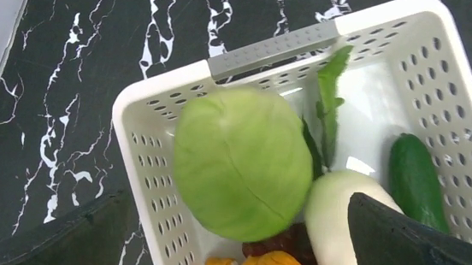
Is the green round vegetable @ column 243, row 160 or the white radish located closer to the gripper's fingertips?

The green round vegetable.

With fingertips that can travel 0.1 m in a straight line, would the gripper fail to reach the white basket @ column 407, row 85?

Yes.

